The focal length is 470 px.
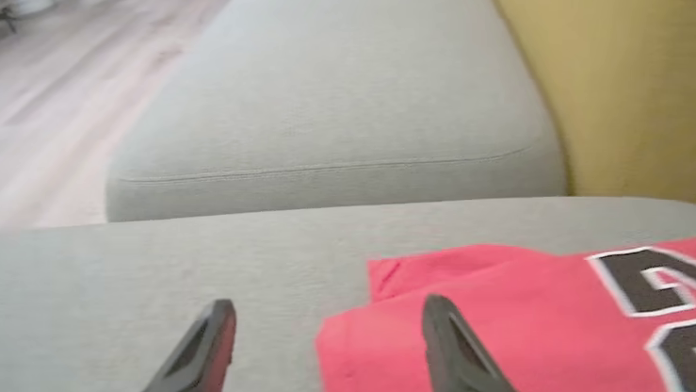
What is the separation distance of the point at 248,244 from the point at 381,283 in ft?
0.456

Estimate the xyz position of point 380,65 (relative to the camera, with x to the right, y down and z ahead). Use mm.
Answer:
(40, -165, 633)

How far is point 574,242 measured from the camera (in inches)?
13.31

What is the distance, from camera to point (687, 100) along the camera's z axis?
16.12 inches

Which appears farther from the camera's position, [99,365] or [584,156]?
[584,156]

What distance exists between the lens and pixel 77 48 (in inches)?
86.62

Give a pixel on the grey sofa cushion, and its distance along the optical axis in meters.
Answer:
(2, 323), 0.303 meters

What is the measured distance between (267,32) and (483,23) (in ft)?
1.087

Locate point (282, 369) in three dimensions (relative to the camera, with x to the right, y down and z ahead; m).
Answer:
(-0.038, 0.098, 0.251)

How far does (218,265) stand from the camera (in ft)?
1.108

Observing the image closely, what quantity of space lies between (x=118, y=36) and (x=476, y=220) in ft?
7.738

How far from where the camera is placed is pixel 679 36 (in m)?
0.392

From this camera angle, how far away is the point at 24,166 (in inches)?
52.39

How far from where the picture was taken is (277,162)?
52.2 centimetres

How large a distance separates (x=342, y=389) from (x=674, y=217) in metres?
0.306

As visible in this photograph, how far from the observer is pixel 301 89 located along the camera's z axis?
599mm

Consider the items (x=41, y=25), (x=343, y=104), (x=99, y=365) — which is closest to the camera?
(x=99, y=365)

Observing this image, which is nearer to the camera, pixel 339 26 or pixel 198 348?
pixel 198 348
